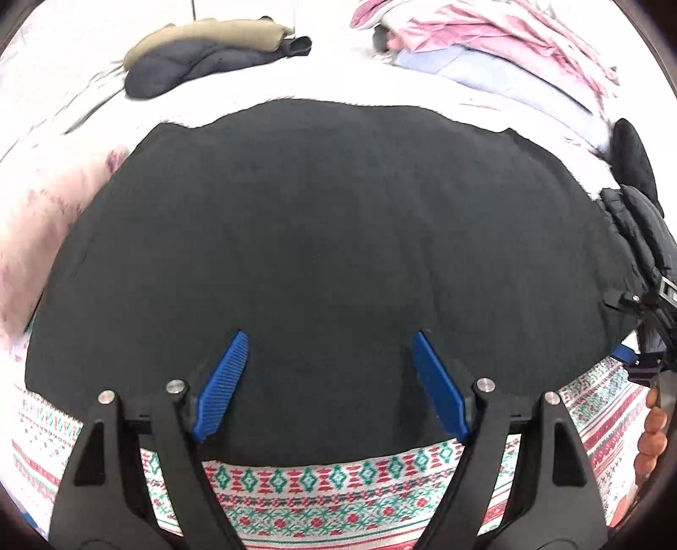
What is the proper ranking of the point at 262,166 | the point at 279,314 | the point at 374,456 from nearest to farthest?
1. the point at 374,456
2. the point at 279,314
3. the point at 262,166

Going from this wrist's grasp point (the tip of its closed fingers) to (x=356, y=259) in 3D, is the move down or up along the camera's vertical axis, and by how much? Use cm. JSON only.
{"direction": "up", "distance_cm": 4.1}

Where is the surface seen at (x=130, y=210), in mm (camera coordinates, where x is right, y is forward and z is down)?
(-191, 194, -57)

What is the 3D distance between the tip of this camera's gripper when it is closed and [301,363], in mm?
31

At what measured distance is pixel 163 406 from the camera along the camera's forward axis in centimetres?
6.1

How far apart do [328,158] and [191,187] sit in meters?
0.126

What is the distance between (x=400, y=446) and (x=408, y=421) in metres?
0.017

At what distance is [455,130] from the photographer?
25.4cm

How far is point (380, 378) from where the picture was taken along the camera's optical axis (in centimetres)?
14.3

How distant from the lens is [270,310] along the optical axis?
16.3 cm

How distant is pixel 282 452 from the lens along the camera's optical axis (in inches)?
4.74

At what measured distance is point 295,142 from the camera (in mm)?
226

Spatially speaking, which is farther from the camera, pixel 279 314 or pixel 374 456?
pixel 279 314

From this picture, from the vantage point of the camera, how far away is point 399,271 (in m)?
0.176

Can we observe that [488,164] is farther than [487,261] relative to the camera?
Yes

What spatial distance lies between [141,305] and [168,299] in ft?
0.089

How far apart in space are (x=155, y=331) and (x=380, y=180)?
0.697 feet

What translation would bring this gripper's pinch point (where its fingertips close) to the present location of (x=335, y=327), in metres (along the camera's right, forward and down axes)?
(0.005, 0.028, 0.002)

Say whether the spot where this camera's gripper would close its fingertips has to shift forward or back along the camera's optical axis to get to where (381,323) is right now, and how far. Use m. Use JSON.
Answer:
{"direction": "forward", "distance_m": 0.029}

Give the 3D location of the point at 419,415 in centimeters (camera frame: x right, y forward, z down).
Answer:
(5.5, 13.1, 8.8)

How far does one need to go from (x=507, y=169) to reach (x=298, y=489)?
0.348m

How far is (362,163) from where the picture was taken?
21.6 cm

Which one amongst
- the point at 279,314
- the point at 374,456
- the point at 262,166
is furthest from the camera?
the point at 262,166

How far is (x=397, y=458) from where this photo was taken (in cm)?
11.9

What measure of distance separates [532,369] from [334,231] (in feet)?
0.618

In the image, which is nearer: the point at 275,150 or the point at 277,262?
the point at 277,262

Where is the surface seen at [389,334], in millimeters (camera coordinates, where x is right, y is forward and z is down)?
(39, 156, 41)
